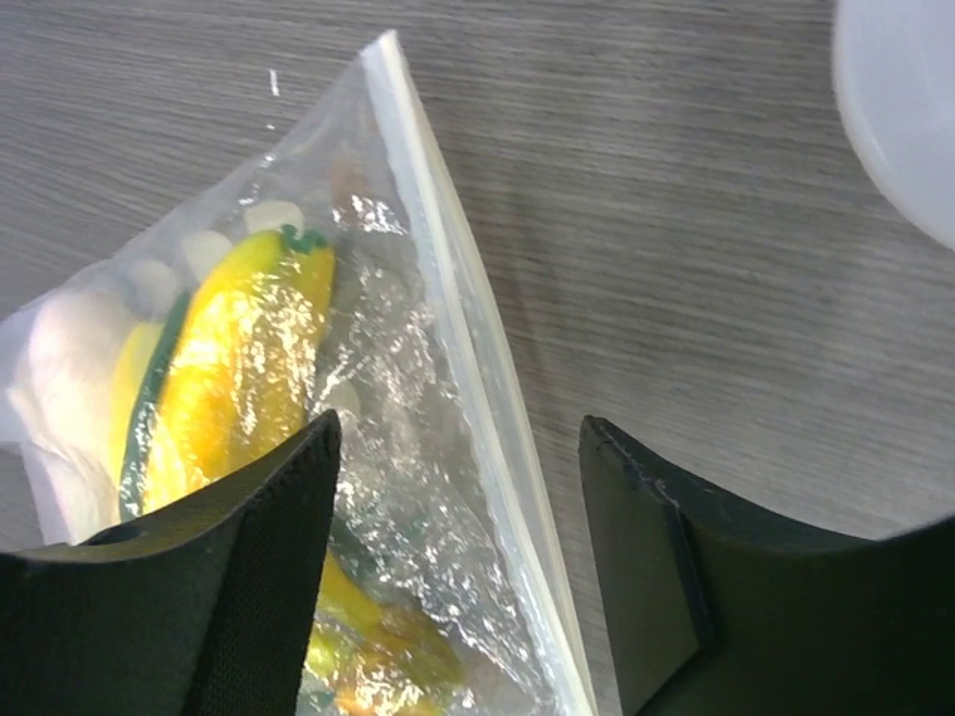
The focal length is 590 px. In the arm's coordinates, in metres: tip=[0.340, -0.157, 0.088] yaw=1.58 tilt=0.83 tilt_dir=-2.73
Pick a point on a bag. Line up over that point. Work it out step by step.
Bag: pixel (317, 284)
Spot straight below the gripper: (546, 386)
Offset right in the image ≈ -0.074 m
Offset up in the image ≈ 0.038 m
Image right, in the arm's axes = (cos(yaw), sin(yaw)) = (cos(1.58), sin(1.58)) = (-0.009, 1.000)
Image up, in the arm's axes = (-sin(yaw), cos(yaw)) = (-1.000, -0.009)
Move = offset right · image right + offset up · image up = -0.074 · (-0.009, 1.000) + 0.038 · (-1.000, -0.009) = (-0.037, -0.074) m
Goal = tip + move = (0.340, -0.157) + (-0.037, -0.074) = (0.303, -0.231) m
Distance to move = √((-0.037)² + (-0.074)²) = 0.083 m
Lined up to begin with (within 0.02 m)? 0.083 ≥ 0.02, so no
